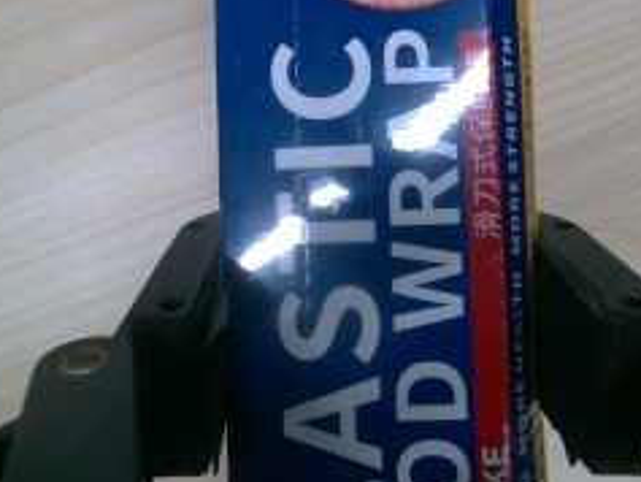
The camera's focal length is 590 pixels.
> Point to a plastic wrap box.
<371, 217>
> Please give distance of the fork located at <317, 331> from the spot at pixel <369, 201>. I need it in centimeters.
I can't spot any fork.
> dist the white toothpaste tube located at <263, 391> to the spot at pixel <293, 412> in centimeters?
I can't see the white toothpaste tube here.
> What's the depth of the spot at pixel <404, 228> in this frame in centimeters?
7.7 centimeters
